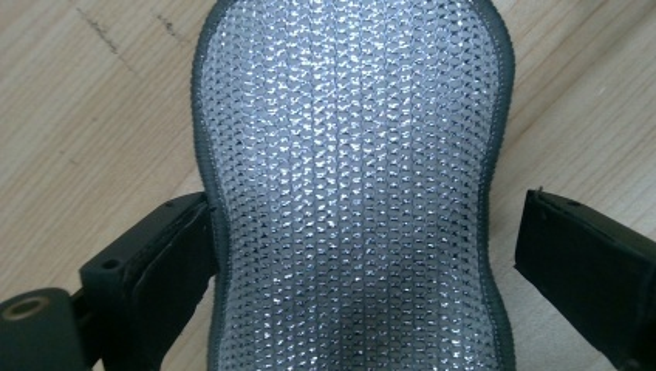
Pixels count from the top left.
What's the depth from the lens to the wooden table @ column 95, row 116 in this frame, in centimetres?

12.7 centimetres

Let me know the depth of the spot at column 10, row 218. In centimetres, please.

13.5 centimetres

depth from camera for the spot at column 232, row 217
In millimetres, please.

91 millimetres

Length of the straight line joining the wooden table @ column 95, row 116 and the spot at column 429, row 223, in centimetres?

12.8 centimetres

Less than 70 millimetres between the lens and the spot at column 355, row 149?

no

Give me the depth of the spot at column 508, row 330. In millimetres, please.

101 millimetres

